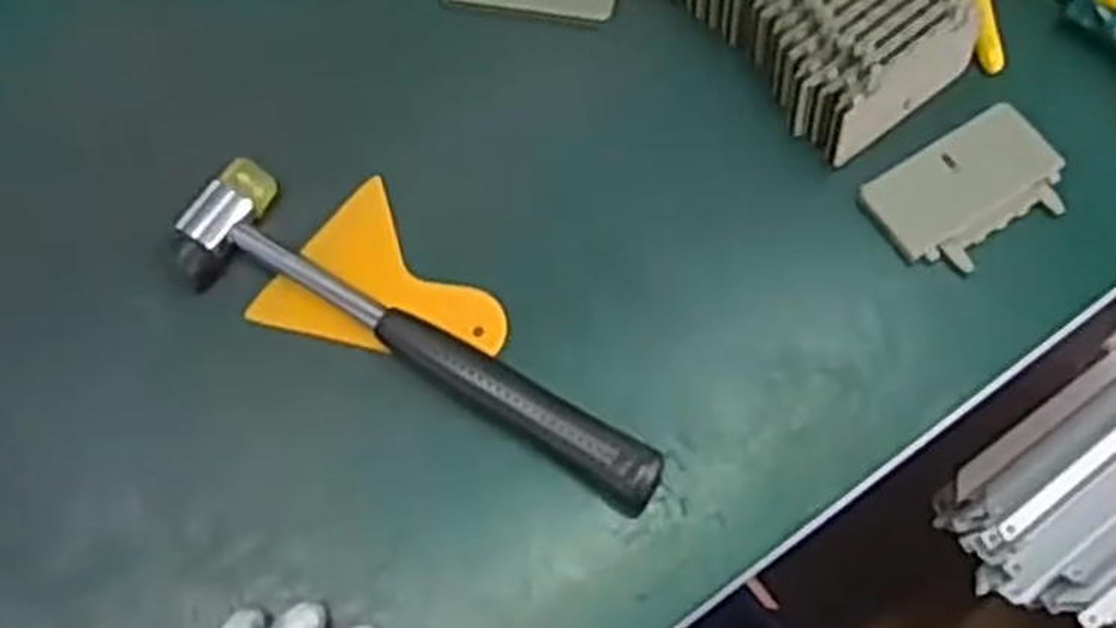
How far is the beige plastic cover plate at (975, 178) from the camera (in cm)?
51.0
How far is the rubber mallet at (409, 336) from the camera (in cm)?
48.8
